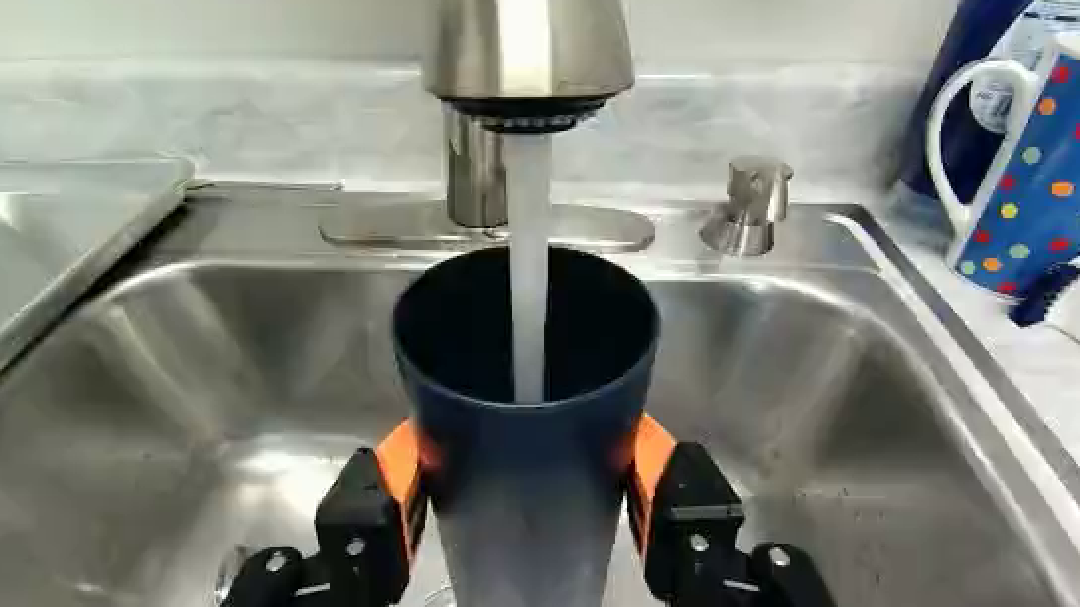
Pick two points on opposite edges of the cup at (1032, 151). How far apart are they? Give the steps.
Actual size: about 12.4 cm
Edges: (1032, 72), (1032, 280)
Apparent size = 280 - 72 = 208 px
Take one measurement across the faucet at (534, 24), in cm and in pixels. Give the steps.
Actual size: about 4.5 cm
Edges: (426, 45), (620, 9)
Apparent size = sqrt((620 - 426)^2 + (45 - 9)^2) = 197 px
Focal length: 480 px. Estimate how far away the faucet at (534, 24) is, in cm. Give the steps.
Depth = focal length * actual size / apparent size = 480 * 4.5 / 197 = 11.0 cm
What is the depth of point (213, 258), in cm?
35.6
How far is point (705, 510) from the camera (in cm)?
12.4
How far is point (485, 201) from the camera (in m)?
0.333
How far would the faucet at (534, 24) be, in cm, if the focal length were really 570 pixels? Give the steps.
Depth = focal length * actual size / apparent size = 570 * 4.5 / 197 = 13.0 cm
